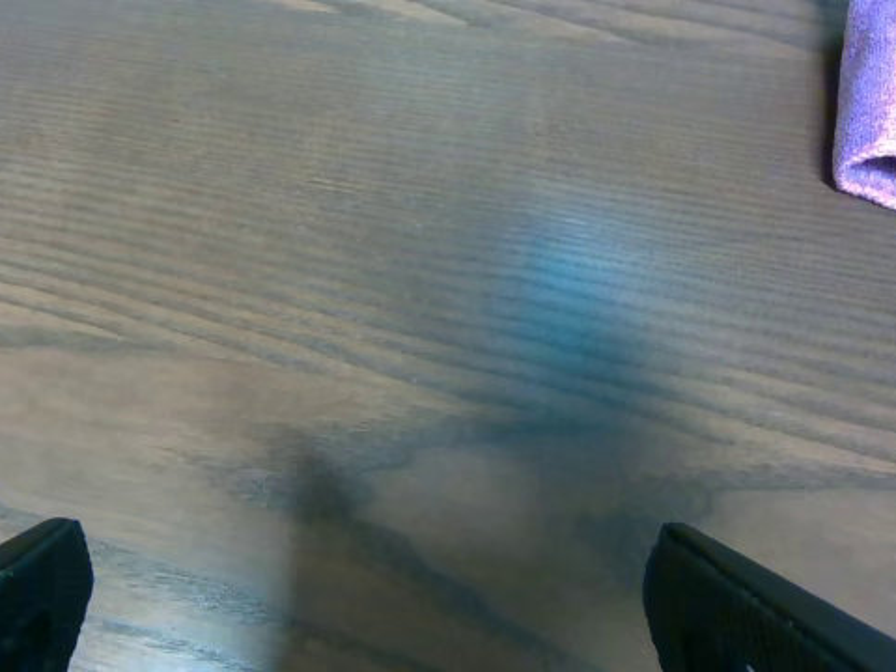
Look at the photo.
depth of the cloth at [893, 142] -> Depth: 8.3 inches.
What translation, sideways and vertical only, points the jaws at the cloth? -> Translate 7.4 inches right and 1.6 inches up.
